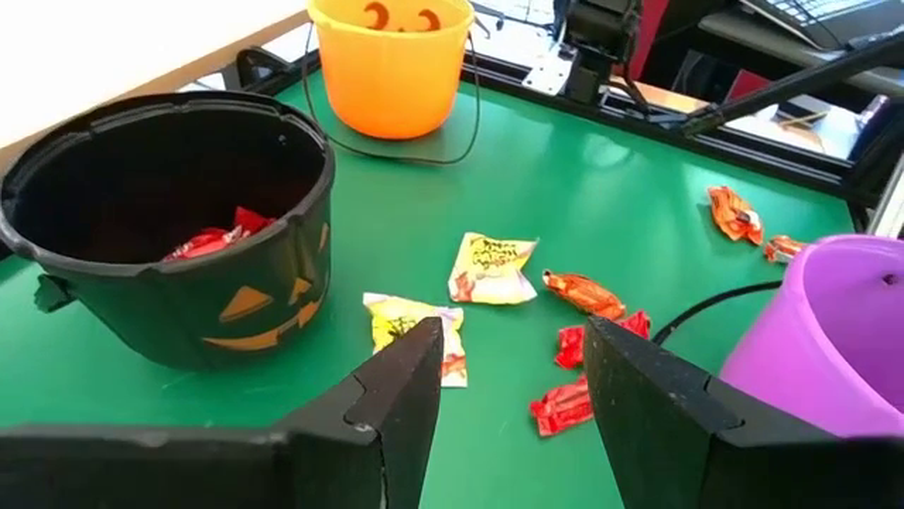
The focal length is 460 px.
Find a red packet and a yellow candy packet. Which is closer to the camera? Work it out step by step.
Red packet: at (562, 409), depth ≈ 31.8 cm
Yellow candy packet: at (488, 282), depth ≈ 38.8 cm
Comparison: 31.8 < 38.8
Closer to the camera: red packet
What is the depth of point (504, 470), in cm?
29.8
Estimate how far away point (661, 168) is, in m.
0.566
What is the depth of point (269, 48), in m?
0.660
